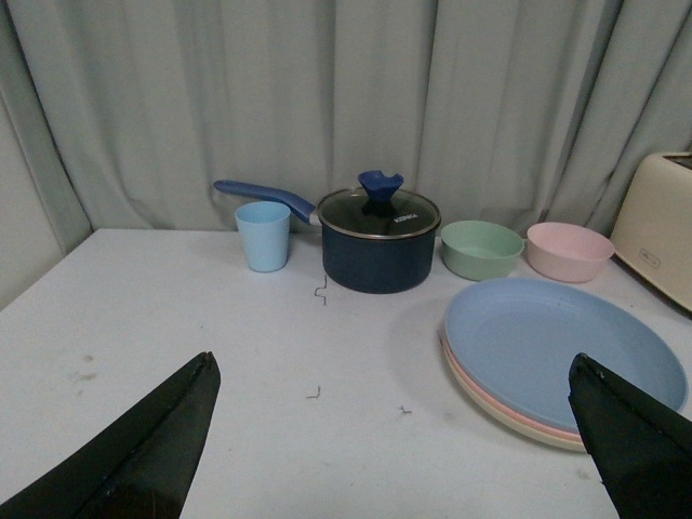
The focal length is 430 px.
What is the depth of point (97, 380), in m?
0.440
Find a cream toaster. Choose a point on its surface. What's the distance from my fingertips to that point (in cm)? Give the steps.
Where the fingertips would meet: at (383, 356), depth ≈ 10.2 cm
Cream toaster: at (652, 231), depth ≈ 59.1 cm
Forward = object depth − fingertip depth = 59.1 − 10.2 = 48.9 cm
Right of the fingertips ≈ 41.5 cm
Down from the fingertips ≈ -6.8 cm
Straight-line distance = √(forward² + right² + down²) = √(48.9² + 41.5² + (-6.8)²) = 64.5 cm
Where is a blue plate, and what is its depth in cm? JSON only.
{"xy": [517, 332], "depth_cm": 49.2}
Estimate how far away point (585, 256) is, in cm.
65.6
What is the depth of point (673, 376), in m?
0.393
